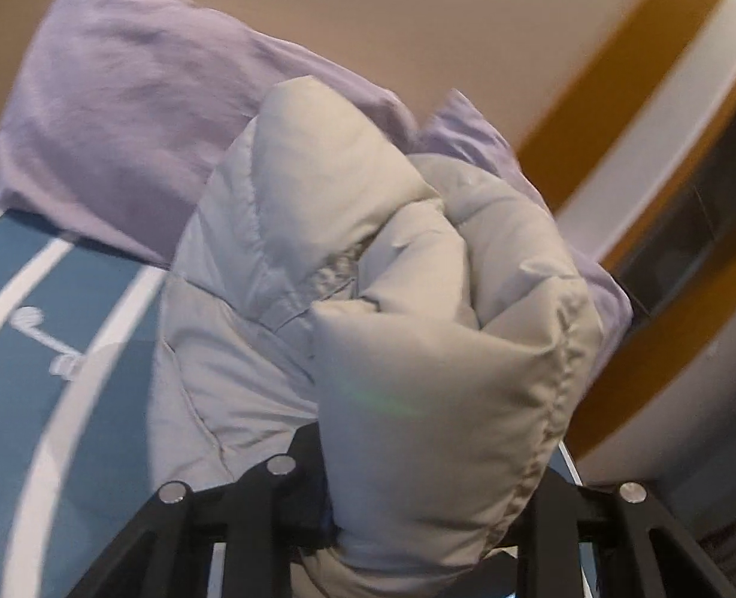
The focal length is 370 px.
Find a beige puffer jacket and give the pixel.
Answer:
(436, 336)

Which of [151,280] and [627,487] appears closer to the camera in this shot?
[627,487]

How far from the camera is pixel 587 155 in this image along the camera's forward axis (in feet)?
1.872

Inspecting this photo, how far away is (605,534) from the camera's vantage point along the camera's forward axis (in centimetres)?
5.8

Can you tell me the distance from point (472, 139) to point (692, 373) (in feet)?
5.482

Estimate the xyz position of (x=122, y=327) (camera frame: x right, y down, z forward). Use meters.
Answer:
(-0.262, 0.028, 0.326)

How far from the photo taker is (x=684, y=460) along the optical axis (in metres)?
2.544

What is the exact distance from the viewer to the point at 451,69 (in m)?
0.472

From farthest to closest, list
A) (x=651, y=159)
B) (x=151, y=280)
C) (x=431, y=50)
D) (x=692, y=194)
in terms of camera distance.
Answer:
(x=692, y=194) → (x=651, y=159) → (x=431, y=50) → (x=151, y=280)

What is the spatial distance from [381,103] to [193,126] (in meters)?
0.236

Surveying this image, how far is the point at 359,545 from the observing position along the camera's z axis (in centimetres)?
6.5

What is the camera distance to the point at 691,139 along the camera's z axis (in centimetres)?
54.5

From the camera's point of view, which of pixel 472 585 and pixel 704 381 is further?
pixel 704 381

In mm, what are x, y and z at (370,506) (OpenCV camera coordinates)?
(0, 40, 63)

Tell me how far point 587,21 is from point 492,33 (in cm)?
19.4

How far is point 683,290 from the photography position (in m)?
1.244

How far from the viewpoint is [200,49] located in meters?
0.323

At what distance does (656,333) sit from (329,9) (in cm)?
176.2
